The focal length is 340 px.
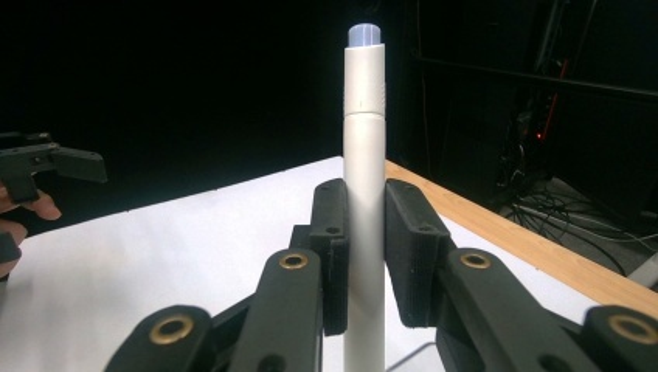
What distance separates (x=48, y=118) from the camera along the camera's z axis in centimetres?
57.0

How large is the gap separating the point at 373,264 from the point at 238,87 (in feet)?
2.45

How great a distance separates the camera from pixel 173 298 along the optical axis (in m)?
0.35

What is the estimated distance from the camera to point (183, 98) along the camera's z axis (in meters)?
0.69

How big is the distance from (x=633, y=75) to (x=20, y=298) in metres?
2.13

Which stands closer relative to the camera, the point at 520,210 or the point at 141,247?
the point at 141,247

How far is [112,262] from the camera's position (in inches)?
15.51

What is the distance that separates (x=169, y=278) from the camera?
1.227 ft

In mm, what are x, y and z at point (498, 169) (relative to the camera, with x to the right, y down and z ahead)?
(875, -88, 1717)

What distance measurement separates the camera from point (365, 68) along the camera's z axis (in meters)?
0.09

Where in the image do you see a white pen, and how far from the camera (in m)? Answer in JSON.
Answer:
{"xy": [365, 202], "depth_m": 0.087}

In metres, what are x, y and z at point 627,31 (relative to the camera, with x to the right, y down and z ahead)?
(1.363, -0.707, 1.524)

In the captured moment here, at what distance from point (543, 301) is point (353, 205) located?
35.4 centimetres

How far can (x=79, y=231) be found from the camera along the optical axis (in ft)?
1.46

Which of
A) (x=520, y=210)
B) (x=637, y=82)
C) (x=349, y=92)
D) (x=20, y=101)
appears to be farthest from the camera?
(x=520, y=210)

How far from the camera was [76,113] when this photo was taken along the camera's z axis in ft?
1.94

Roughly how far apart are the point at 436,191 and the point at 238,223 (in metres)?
0.34

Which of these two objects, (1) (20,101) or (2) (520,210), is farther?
(2) (520,210)
